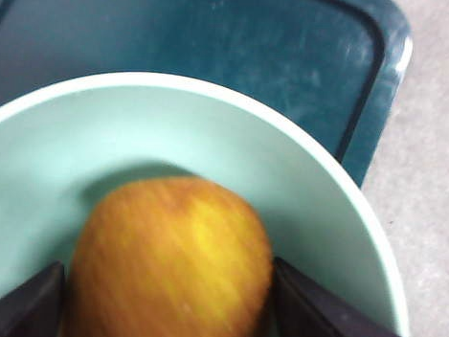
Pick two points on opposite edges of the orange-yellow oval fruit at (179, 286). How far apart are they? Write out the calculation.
Real span ≈ 5.3 cm
Edge pixels: (67, 286), (270, 286)
Apparent span = 270 - 67 = 203 px
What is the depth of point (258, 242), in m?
0.11
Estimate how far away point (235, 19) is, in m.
0.18
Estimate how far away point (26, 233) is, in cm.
14.4
